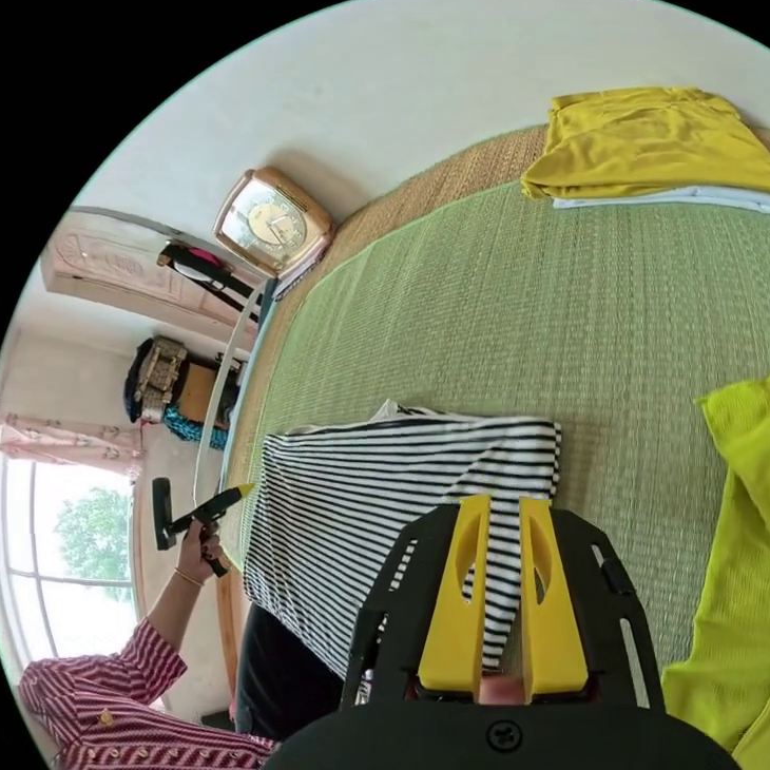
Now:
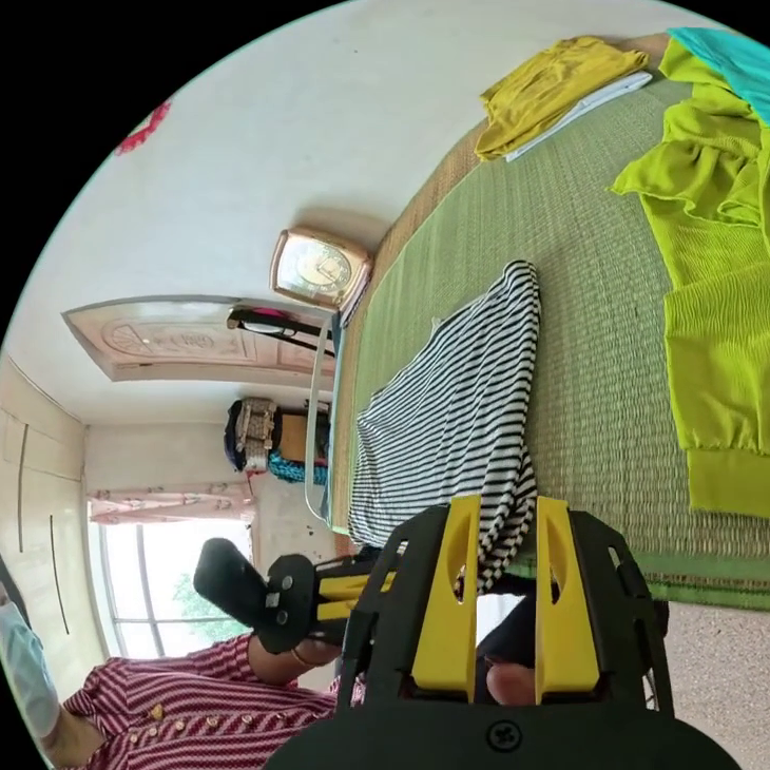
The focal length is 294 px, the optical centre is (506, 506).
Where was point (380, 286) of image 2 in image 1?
[329, 276]
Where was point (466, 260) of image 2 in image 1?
[448, 328]
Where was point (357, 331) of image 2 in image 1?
[288, 314]
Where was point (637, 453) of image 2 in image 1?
hidden
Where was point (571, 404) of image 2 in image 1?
hidden
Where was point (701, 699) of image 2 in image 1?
hidden
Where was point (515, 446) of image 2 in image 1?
hidden
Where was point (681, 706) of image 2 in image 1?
hidden
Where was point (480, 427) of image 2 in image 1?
hidden
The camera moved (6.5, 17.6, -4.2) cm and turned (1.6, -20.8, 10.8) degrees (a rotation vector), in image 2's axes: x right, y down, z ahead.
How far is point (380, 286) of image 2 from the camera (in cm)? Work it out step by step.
Same point in image 1: (329, 276)
Lens distortion: too large to triangulate
Depth by eye ≈ 62.8 cm
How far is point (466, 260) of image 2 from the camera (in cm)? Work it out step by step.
Same point in image 1: (448, 328)
Lens distortion: too large to triangulate
Depth by eye ≈ 33.2 cm
